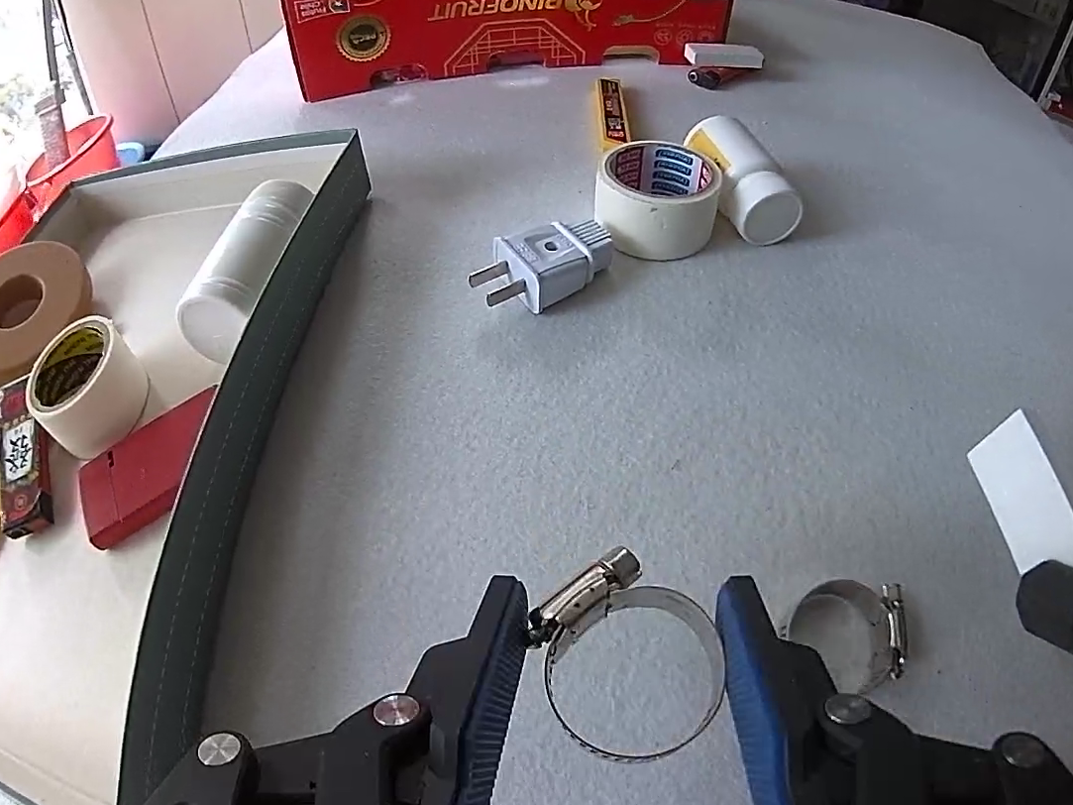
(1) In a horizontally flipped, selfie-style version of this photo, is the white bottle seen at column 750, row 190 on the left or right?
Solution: left
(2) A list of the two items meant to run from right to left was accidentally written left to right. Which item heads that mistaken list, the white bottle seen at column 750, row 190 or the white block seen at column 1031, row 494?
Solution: the white bottle
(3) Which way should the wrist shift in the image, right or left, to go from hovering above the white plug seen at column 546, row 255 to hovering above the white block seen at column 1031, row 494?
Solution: right
